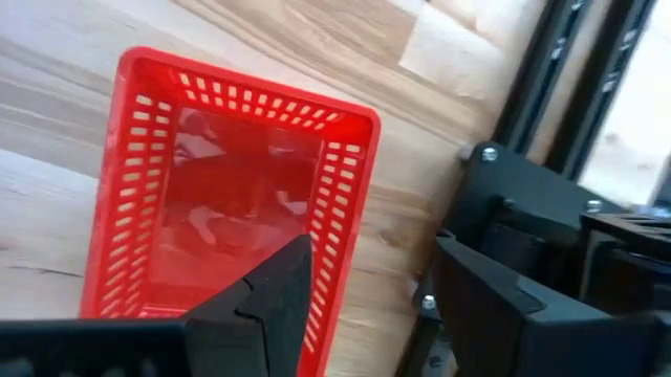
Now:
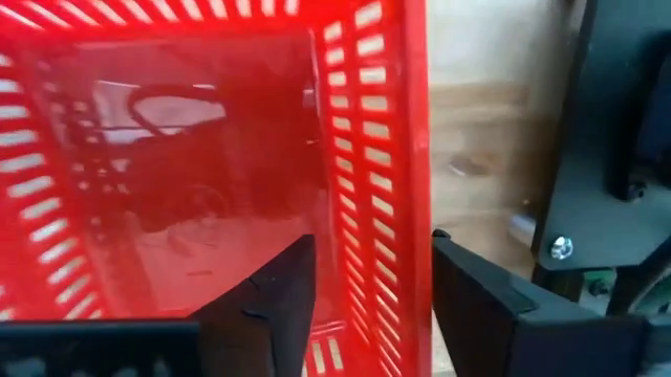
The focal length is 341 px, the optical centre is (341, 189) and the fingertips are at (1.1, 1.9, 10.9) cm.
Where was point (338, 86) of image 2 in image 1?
[328, 172]
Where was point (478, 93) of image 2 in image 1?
[404, 199]
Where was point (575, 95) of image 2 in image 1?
[449, 215]
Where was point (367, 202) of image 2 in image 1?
[325, 237]
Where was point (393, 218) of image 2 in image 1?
[335, 254]
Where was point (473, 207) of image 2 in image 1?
[387, 266]
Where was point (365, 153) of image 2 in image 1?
[333, 210]
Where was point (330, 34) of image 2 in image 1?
[333, 146]
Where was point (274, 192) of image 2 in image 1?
[273, 218]
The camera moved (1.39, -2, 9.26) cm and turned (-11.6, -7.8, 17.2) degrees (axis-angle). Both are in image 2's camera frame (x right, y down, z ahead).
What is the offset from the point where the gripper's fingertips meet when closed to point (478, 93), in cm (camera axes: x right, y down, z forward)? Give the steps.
Same point in image 1: (404, 199)
Lens distortion: small
With the camera's turn undone = (404, 199) rotated by (11.6, 7.8, -17.2) degrees = (444, 102)
Shift in x = 444 − 478 = -34 px
Pixels from centre = 444 − 341 = 103 px
Depth = (focal length × move right − pixels from centre × move ahead) / shift = (341 × 1.39 − 103 × 9.26) / (-34) = (473.99 − 953.78) / (-34) = -479.79 / (-34) = 14.1 cm
Right of the camera = (x − centre x) × depth / focal length = (478 − 341) × 14.1 / 341 = 5.7 cm
Down from the camera = (y − centre y) × depth / focal length = (93 − 189) × 14.1 / 341 = -4.0 cm
Offset = (right, down, depth) − fingertips = (5.7, -4.0, 14.1) − (1.1, 1.9, 10.9) = (4.6, -5.9, 3.2) cm
Would closing now pinch that exact spot? no
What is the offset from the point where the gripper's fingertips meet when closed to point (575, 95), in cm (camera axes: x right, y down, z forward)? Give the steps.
Same point in image 1: (449, 215)
Lens distortion: small
With the camera's turn undone = (449, 215) rotated by (11.6, 7.8, -17.2) degrees = (497, 103)
Shift in x = 497 − 575 = -78 px
Pixels from centre = 497 − 341 = 156 px
Depth = (focal length × move right − pixels from centre × move ahead) / shift = (341 × 1.39 − 156 × 9.26) / (-78) = (473.99 − 1444.56) / (-78) = -970.57 / (-78) = 12.4 cm
Right of the camera = (x − centre x) × depth / focal length = (575 − 341) × 12.4 / 341 = 8.5 cm
Down from the camera = (y − centre y) × depth / focal length = (95 − 189) × 12.4 / 341 = -3.4 cm
Offset = (right, down, depth) − fingertips = (8.5, -3.4, 12.4) − (1.1, 1.9, 10.9) = (7.4, -5.3, 1.5) cm
Would closing now pinch that exact spot? no
